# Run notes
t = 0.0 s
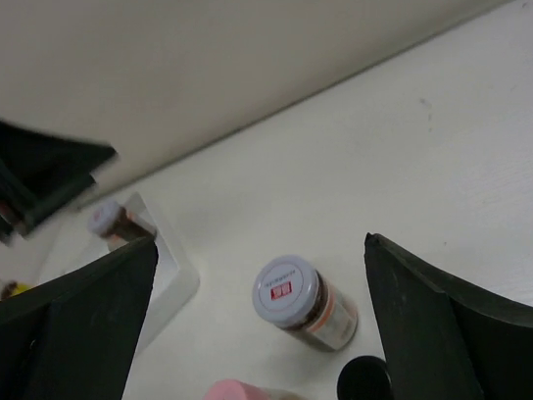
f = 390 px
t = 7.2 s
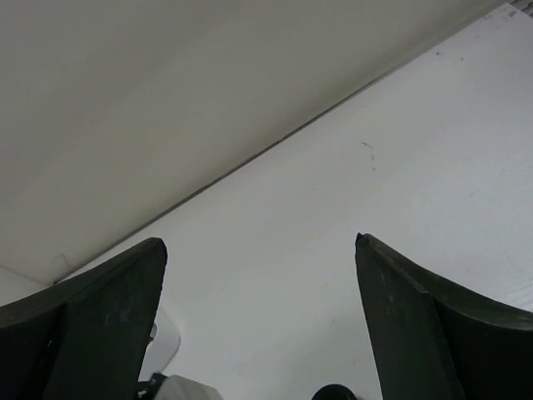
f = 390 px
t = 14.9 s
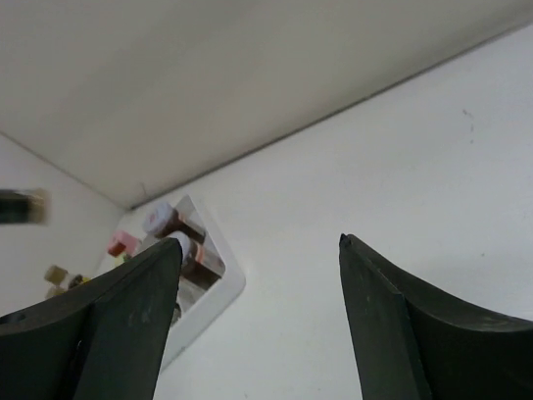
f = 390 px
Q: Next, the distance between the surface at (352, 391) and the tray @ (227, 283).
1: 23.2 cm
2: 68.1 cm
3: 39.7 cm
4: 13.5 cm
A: 1
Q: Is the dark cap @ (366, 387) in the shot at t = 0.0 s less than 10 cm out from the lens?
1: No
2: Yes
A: 1
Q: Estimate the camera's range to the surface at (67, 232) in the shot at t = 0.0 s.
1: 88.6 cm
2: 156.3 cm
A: 1
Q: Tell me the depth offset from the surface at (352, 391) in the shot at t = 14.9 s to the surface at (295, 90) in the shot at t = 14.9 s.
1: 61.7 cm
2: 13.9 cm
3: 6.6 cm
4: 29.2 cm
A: 4
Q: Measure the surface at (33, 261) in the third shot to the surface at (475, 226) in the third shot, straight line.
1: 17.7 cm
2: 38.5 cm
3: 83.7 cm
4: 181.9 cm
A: 3
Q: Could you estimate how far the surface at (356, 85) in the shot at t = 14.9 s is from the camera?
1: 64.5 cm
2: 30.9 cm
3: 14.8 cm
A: 1
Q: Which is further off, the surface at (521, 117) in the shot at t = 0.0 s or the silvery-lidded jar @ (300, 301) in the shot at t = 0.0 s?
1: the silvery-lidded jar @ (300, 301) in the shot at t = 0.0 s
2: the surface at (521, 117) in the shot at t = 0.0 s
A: 2
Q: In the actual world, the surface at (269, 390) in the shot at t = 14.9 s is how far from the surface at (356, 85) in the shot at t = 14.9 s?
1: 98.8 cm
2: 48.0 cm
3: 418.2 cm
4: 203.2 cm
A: 2
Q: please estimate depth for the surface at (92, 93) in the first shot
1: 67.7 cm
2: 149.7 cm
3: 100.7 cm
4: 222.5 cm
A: 1
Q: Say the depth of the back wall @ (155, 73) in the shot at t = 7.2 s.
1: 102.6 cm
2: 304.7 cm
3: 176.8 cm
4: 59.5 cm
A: 4
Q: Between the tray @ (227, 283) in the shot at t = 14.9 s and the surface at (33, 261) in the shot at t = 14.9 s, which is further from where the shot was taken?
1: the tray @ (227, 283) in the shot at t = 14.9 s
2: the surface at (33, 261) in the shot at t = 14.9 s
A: 2
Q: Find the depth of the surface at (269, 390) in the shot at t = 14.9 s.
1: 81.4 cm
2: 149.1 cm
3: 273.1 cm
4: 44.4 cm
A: 4
